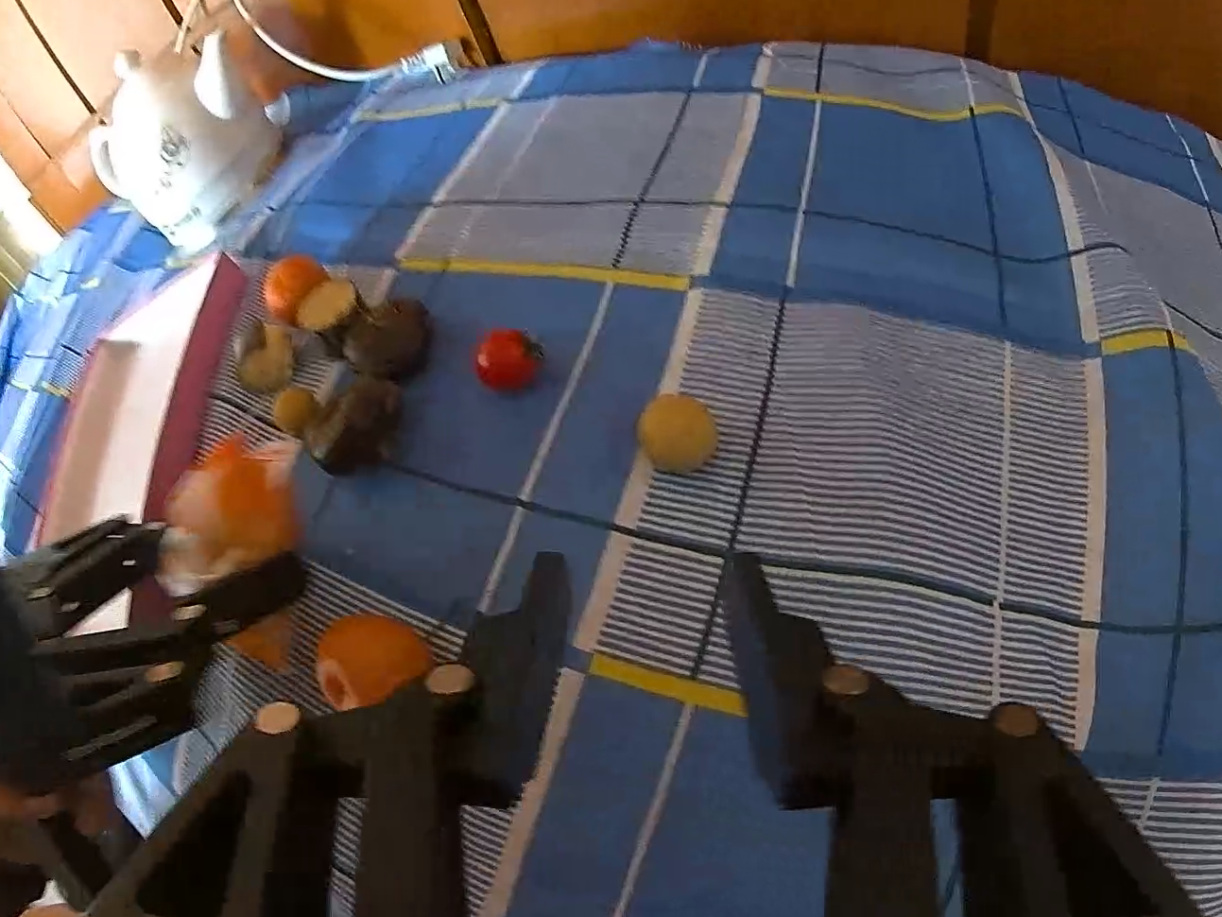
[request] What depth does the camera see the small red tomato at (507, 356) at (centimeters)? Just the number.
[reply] 22.2
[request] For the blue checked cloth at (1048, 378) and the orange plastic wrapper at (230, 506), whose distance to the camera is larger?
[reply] blue checked cloth
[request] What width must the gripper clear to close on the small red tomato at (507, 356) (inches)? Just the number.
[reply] 1.0
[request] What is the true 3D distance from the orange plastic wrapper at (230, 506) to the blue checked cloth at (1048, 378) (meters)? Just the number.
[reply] 0.301
